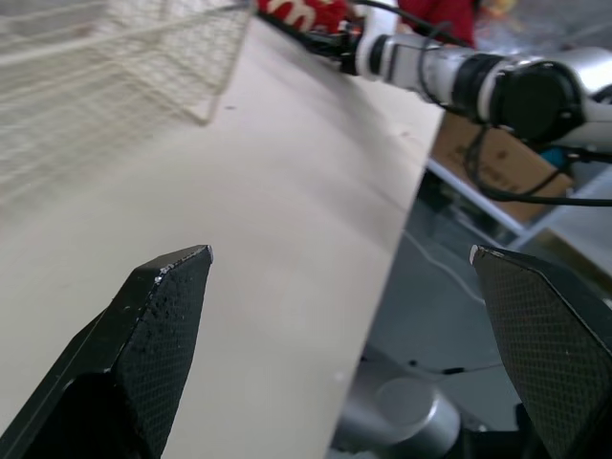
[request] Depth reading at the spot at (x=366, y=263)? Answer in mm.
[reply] approx. 292mm
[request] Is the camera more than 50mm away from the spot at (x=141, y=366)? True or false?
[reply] true
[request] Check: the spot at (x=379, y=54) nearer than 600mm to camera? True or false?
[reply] true
